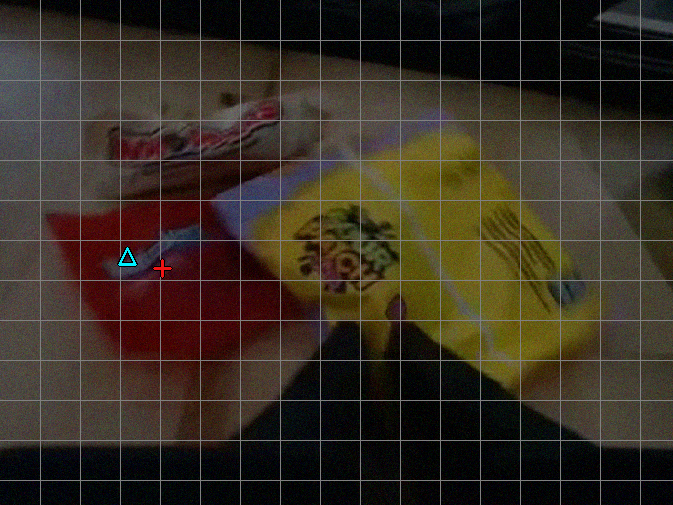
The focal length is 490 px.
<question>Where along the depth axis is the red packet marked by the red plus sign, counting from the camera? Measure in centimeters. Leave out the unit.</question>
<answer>12.3</answer>
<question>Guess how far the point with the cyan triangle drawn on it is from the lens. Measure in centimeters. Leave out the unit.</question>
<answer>12.5</answer>
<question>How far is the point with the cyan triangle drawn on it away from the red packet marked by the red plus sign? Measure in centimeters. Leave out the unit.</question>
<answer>1.0</answer>
